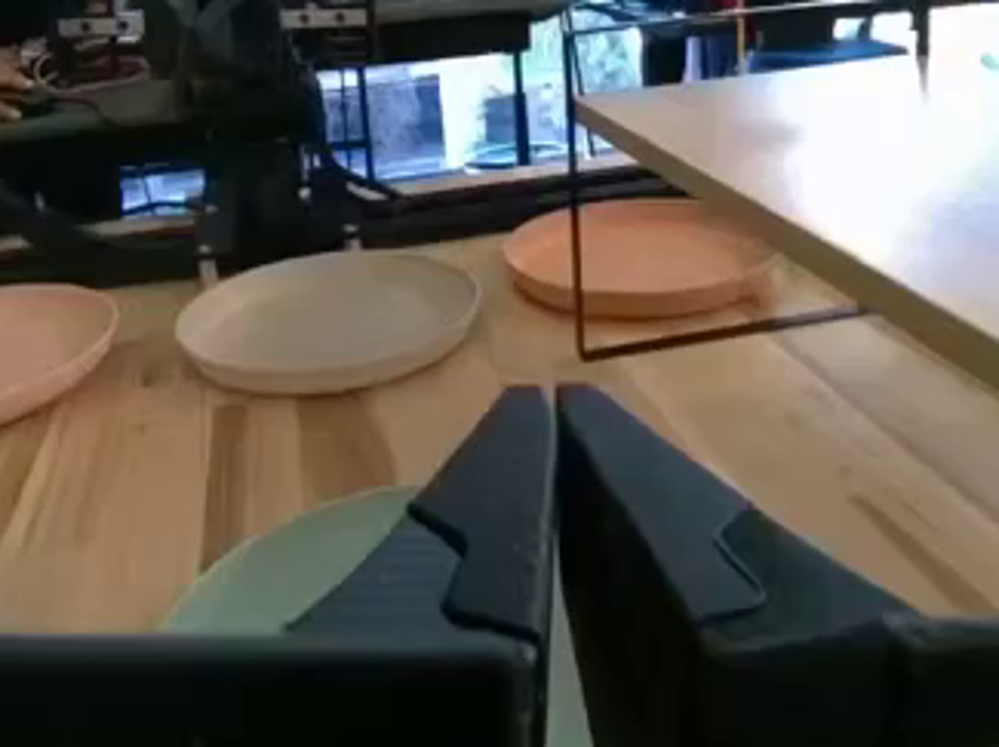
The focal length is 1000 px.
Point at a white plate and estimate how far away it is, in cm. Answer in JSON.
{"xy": [333, 324], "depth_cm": 63.6}
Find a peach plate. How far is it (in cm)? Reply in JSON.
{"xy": [674, 262], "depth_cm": 68.3}
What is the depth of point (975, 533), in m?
0.387
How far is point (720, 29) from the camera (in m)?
2.298
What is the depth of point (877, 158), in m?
0.355
